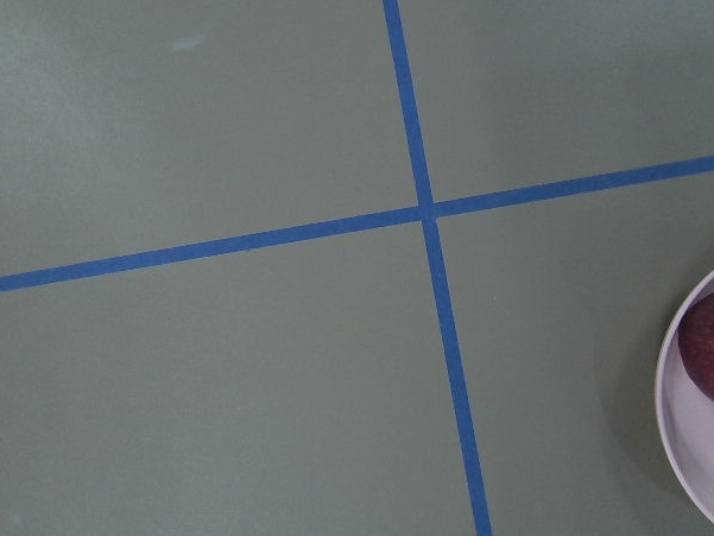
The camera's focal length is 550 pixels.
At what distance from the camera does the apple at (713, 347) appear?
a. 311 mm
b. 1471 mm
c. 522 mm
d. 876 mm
a
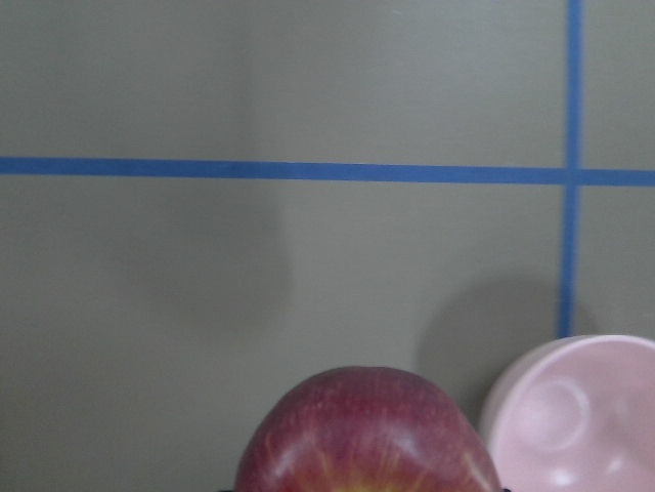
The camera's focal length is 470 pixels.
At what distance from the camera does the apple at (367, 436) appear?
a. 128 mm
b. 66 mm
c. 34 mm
a
